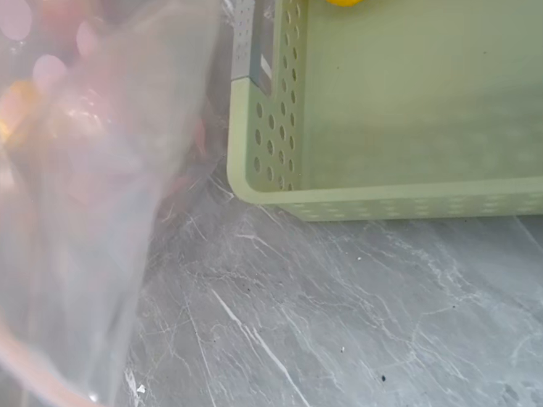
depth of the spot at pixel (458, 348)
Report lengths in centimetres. 23.5 cm.
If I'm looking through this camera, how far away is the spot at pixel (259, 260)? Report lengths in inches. 11.3 in.
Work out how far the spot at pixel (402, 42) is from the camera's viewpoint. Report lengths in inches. 11.1 in.
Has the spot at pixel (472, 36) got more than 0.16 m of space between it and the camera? Yes.
